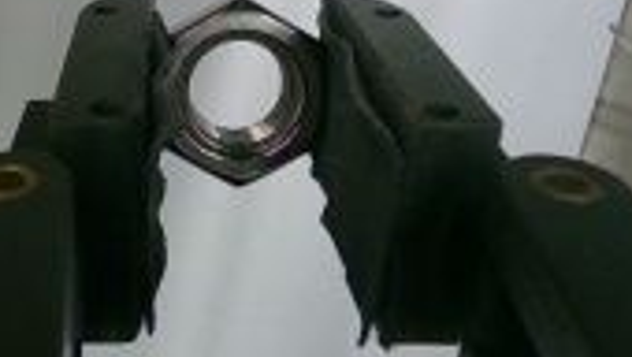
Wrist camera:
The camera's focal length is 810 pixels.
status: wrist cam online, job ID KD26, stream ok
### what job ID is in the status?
The job ID is KD26.

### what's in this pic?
A dark two-jaw gripper with ragged pads is holding a metal hex nut against a pale, blurry background.

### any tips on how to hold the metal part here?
Grip it firmly across opposite flats.

### How much is the distance from the steel hex nut located at <243, 98> to point <600, 35>?
Going straight from the steel hex nut located at <243, 98> to point <600, 35> covers 13.7 cm.

### So which is further, point <314, 91> or the steel hex nut located at <243, 98>?
As for point <314, 91> and the steel hex nut located at <243, 98>, the farther away is the steel hex nut located at <243, 98>.

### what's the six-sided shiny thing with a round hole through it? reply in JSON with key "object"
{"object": "hex nut"}

### Quick one: depth of point <566, 5>?
From where the picture was taken, point <566, 5> is about 31.8 cm away.

### Which is closer: point <559, 251>, point <314, 232>?
Between point <314, 232> and point <559, 251>, the nearer to the camera turns out to be point <559, 251>.

